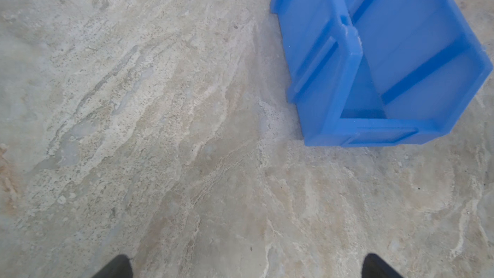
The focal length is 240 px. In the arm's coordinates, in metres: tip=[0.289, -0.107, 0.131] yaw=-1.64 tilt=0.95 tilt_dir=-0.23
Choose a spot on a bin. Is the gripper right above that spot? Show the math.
Bin: pixel (390, 65)
Going straight down, the gripper lands at: (213, 262)
Error right in the picture: about 0.209 m
Error up in the picture: about 0.205 m
Picture right, in the arm's axes = (cos(yaw), sin(yaw)) = (cos(-1.64), sin(-1.64)) = (-0.069, -0.998)
Picture up, in the arm's axes = (-sin(yaw), cos(yaw)) = (0.998, -0.069)
Move = error right * picture right + error up * picture up = 0.209 * (-0.069, -0.998) + 0.205 * (0.998, -0.069) = (0.190, -0.223) m
Goal = tip + move = (0.289, -0.107) + (0.190, -0.223) = (0.479, -0.330) m
Length of the move = sqrt(0.190^2 + (-0.223)^2) = 0.293 m
Lined up (within 0.02 m)? 0.293 >= 0.02, so no
